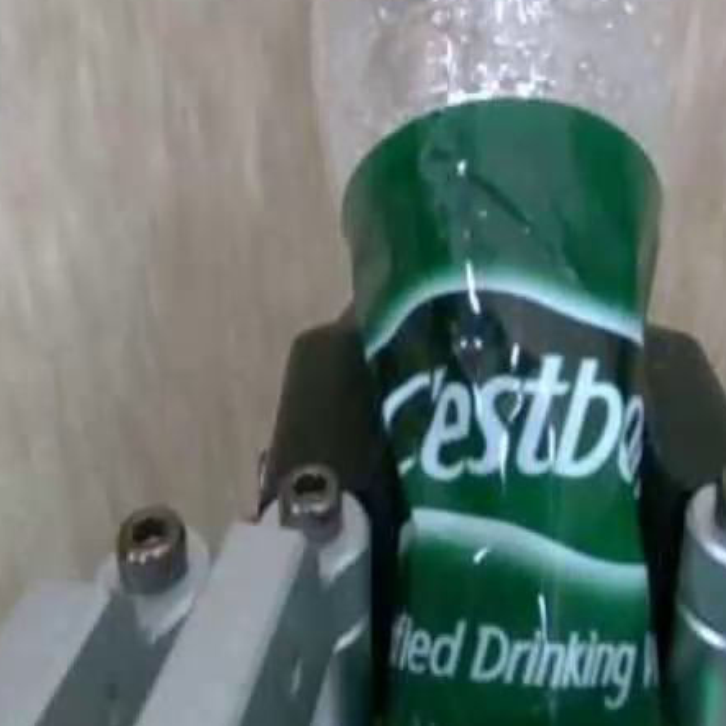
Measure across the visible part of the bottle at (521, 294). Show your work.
Real span ≈ 3.9 cm
Endpoints: (354, 297), (647, 293)
Span in the image = √((647 − 354)² + (297 − 293)²) = 293 px
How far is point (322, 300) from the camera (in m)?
0.187
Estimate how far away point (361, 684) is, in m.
0.090
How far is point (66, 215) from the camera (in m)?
0.198
